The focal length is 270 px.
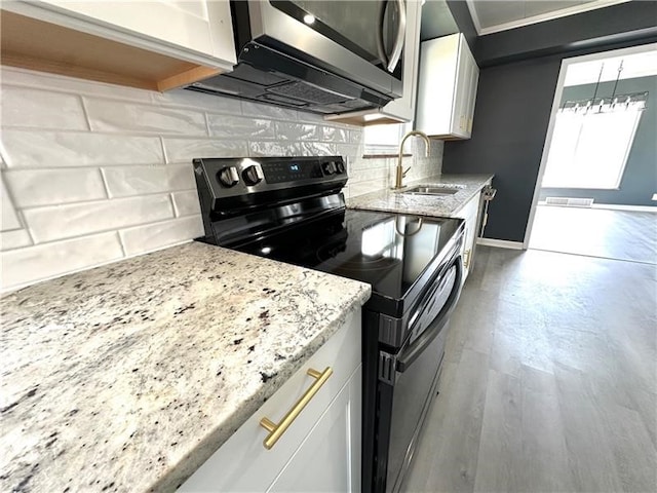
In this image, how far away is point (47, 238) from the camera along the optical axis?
58 cm

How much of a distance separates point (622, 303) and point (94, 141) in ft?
10.7

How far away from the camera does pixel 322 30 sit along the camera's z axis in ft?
2.15

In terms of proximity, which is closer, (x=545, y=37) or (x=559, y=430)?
(x=559, y=430)

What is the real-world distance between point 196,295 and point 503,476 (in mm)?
1293

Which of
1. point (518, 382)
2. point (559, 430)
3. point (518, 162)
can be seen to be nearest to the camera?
point (559, 430)

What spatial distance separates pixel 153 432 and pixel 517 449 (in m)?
1.42

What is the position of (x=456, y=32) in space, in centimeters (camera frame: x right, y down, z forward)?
(107, -180, 225)

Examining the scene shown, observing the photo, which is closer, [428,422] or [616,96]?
[428,422]

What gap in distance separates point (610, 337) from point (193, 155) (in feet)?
8.29

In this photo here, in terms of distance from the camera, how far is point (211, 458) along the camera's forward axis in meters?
0.30

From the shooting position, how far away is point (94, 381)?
0.32m

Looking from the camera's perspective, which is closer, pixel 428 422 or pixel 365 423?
pixel 365 423

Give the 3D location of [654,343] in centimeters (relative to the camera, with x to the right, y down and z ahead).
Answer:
(200, 59, 164)

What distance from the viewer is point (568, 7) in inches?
95.0

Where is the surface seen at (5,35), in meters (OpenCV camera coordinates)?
(-0.51, -0.34, 0.43)

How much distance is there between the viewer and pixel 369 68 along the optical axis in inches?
33.0

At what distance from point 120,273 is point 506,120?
13.0 ft

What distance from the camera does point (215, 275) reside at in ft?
1.96

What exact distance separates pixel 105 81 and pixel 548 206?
728cm

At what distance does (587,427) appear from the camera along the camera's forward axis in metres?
1.16

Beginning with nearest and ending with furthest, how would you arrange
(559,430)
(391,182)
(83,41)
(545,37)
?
(83,41)
(559,430)
(391,182)
(545,37)

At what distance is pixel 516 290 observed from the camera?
2352 mm
